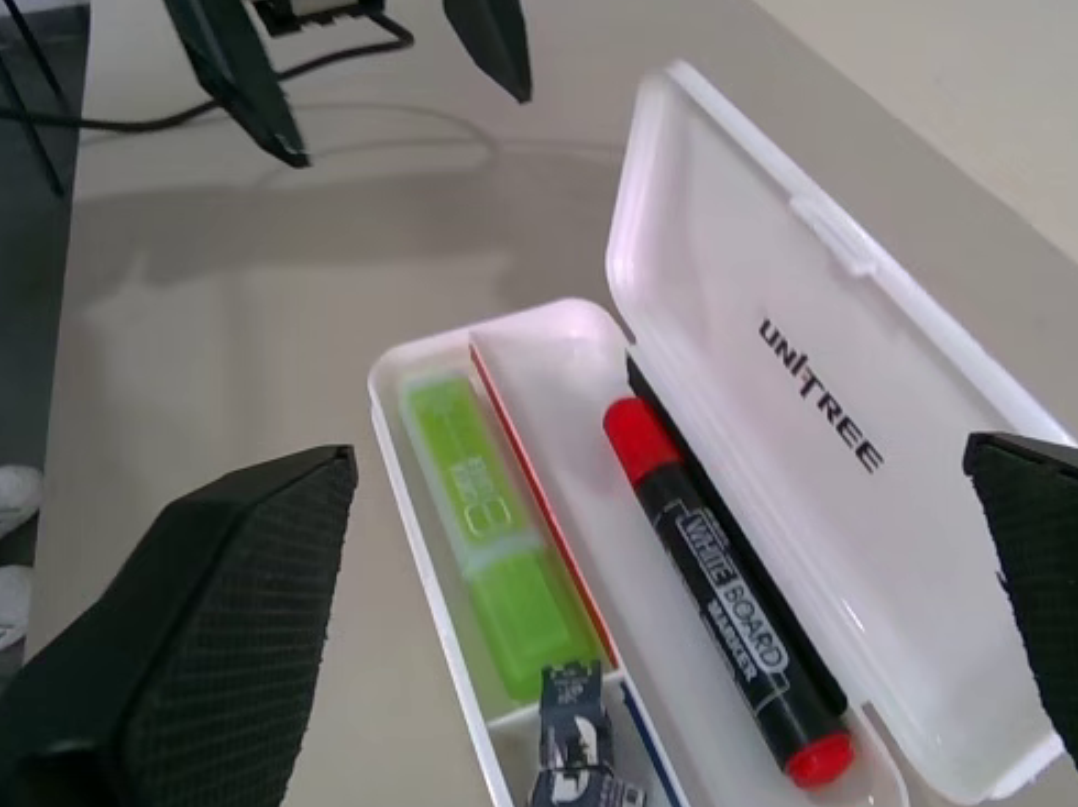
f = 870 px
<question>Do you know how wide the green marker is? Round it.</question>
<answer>Around 2 cm</answer>
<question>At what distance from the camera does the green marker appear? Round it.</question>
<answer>Around 21 cm</answer>
